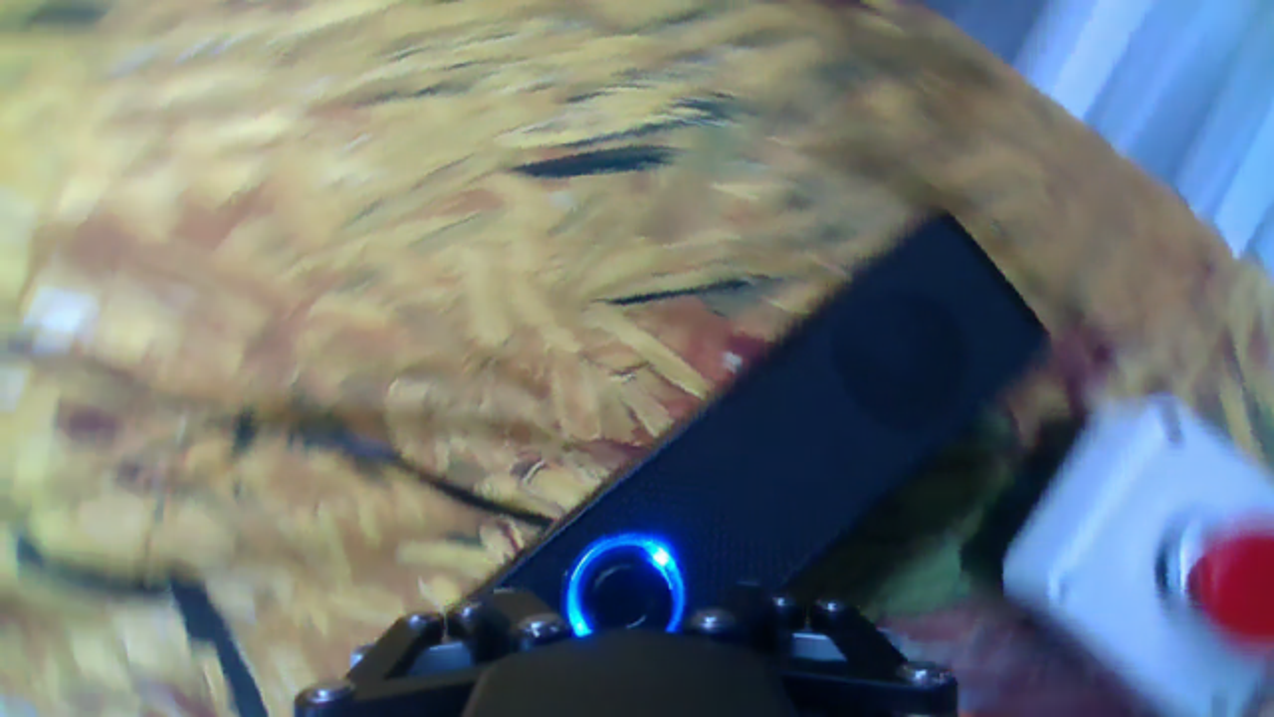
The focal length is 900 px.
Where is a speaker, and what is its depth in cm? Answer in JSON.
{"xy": [763, 478], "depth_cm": 28.0}
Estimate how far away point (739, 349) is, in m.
0.338
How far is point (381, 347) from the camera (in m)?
0.325
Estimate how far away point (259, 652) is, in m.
0.313
